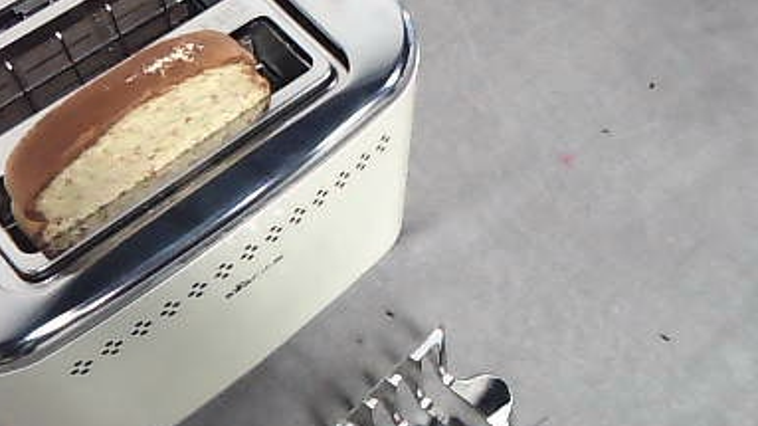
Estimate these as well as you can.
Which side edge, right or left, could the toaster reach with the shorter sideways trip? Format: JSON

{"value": "left"}

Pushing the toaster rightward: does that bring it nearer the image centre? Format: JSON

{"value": "yes"}

